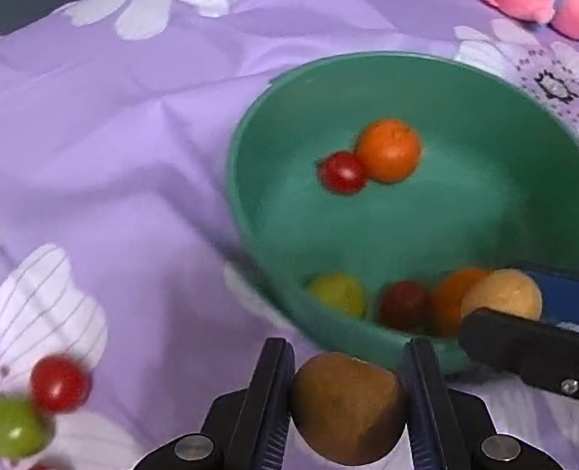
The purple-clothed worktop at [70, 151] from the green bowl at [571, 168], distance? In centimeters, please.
34.0 cm
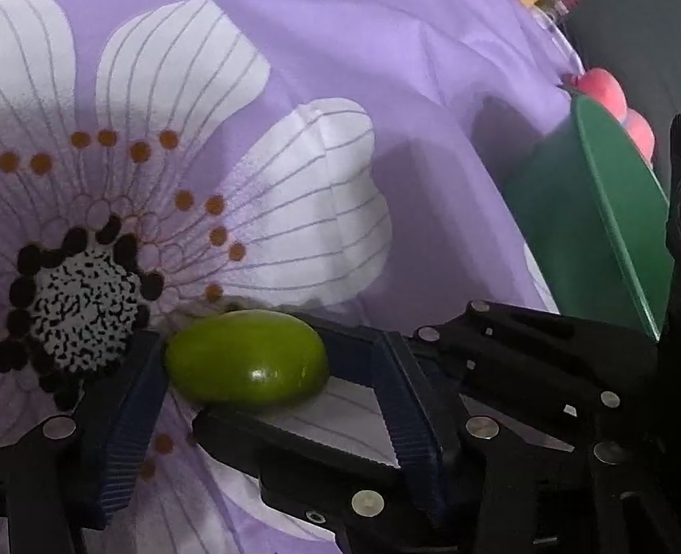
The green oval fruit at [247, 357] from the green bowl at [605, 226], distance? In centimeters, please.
16.4 cm
